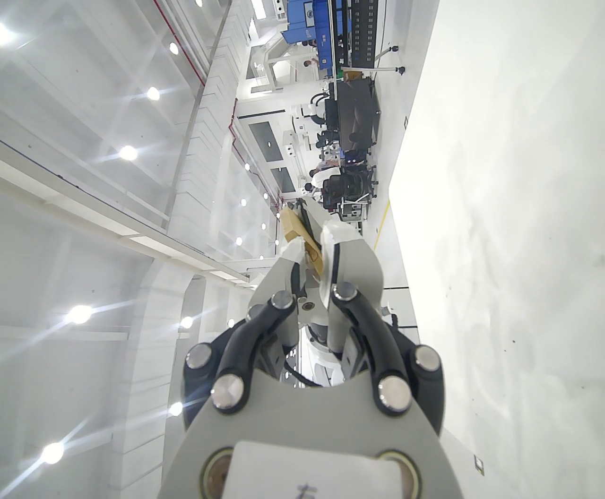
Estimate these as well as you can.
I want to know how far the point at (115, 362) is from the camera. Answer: 315.7 cm
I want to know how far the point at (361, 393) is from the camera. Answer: 6.7 cm
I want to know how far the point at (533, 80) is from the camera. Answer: 18.4 cm
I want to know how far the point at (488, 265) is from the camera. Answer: 28.0 cm
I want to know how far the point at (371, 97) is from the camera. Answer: 384.3 cm
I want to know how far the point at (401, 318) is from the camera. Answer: 218.3 cm
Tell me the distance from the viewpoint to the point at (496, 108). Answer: 23.6 cm
